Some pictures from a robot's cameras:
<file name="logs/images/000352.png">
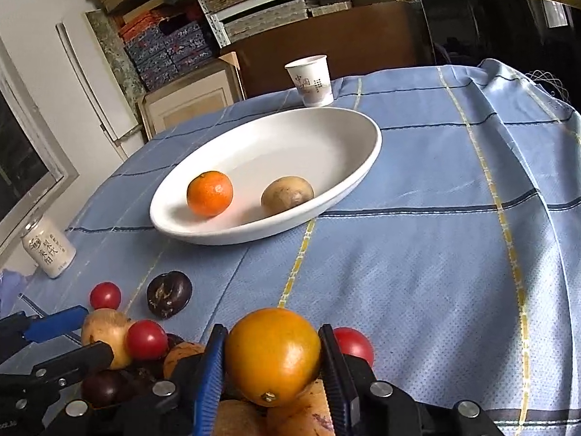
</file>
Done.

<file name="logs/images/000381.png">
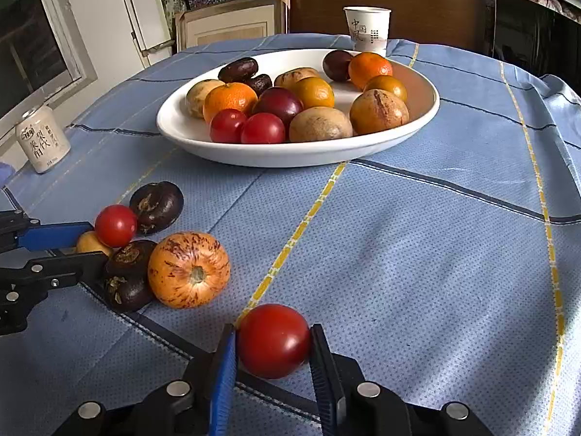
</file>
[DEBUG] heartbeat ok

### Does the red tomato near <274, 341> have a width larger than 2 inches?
no

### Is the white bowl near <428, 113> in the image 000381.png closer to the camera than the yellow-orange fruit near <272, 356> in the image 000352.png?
no

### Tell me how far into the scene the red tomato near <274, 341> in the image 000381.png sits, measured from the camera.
approximately 4.3 inches

